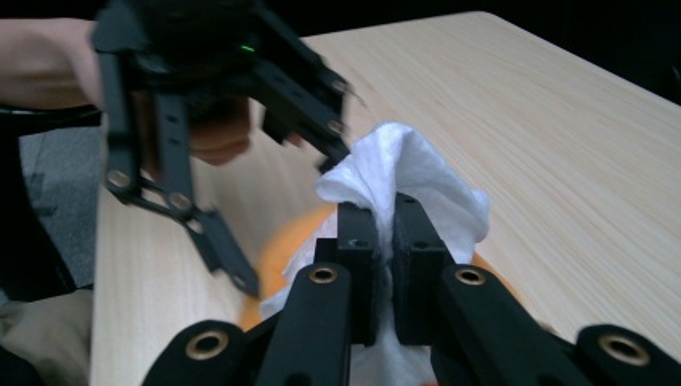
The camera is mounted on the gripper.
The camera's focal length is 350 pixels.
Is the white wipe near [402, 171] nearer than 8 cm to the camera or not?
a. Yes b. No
b

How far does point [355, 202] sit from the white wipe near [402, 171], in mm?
20 mm

